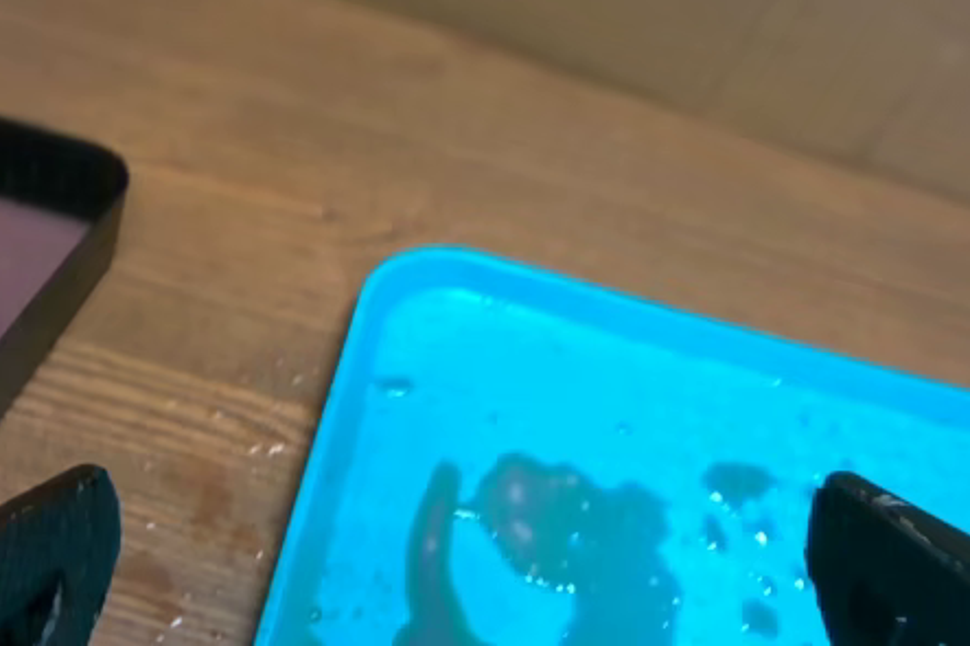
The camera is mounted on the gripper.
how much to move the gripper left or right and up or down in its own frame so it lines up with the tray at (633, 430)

Right: 0.073 m; down: 0.131 m.

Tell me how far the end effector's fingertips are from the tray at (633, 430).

About 0.227 m.

